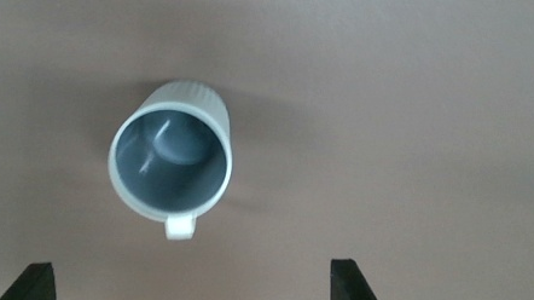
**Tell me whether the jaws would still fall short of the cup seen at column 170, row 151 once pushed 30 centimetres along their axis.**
no

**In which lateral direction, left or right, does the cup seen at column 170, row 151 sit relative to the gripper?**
Confirmed: left.

